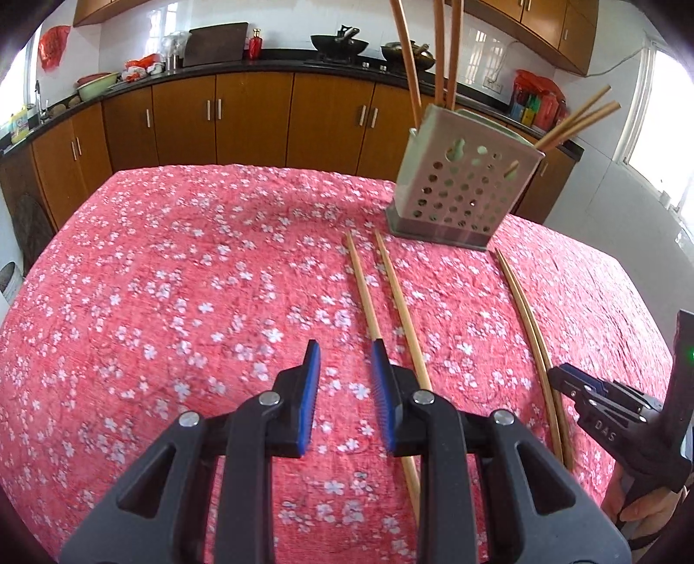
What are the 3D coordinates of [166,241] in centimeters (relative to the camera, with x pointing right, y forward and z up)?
(-17.3, 21.3, 4.1)

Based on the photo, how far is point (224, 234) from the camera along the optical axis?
23.1 cm

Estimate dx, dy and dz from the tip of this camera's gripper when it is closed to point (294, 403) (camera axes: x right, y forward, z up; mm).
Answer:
(-14, -61, 0)

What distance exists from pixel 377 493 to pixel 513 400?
12.7 cm

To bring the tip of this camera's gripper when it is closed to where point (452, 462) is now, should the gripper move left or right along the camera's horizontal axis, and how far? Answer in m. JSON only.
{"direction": "right", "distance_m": 0.025}

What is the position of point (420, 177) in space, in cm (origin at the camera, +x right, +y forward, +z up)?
(6.9, 22.5, 9.7)

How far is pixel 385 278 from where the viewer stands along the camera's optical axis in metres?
0.23

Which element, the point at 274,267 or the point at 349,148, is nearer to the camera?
the point at 274,267

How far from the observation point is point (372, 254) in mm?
248

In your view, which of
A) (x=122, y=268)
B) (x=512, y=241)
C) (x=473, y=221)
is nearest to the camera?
(x=122, y=268)

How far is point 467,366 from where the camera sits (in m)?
0.18

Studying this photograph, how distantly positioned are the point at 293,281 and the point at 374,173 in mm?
1300

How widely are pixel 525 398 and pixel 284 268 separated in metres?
0.23

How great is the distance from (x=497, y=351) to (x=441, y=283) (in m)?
0.08

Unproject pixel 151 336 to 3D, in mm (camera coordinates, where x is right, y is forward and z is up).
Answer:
(-137, 148, -38)

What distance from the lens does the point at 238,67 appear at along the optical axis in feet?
2.74

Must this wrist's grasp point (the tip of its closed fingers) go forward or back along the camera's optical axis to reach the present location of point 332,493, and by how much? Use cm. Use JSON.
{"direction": "back", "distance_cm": 2.0}

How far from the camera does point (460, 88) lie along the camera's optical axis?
4.536 feet

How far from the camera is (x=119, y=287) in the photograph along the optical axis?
16.6cm

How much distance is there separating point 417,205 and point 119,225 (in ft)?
1.07

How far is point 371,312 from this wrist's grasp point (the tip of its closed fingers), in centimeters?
6.8

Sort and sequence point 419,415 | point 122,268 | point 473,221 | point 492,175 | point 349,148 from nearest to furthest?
1. point 419,415
2. point 122,268
3. point 492,175
4. point 473,221
5. point 349,148

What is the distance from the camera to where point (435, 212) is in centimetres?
25.5

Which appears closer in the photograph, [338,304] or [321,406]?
[321,406]

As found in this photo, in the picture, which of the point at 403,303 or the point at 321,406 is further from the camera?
the point at 403,303

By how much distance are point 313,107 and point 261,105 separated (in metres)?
0.25

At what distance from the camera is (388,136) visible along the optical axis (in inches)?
46.80
